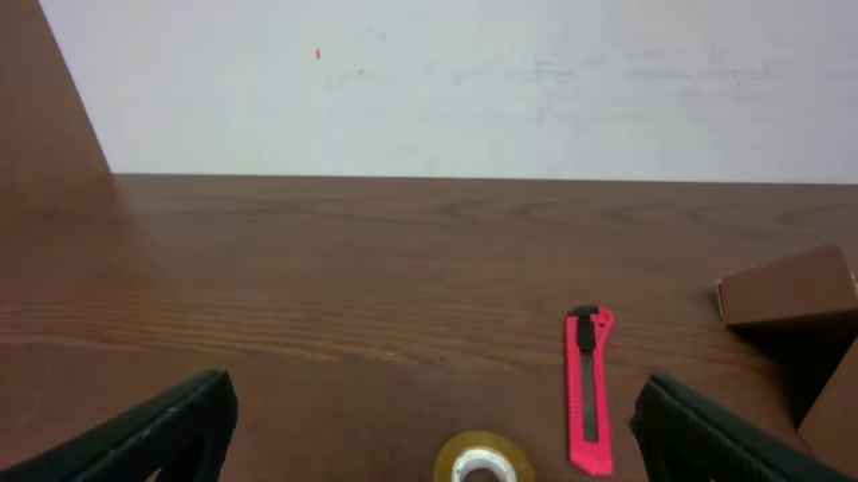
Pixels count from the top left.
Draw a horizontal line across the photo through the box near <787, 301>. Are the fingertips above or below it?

Below

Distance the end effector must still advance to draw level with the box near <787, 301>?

16.4 centimeters

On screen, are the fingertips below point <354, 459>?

No

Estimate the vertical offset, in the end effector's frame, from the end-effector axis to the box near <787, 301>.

8.6 centimeters down

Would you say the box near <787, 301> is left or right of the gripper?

Right

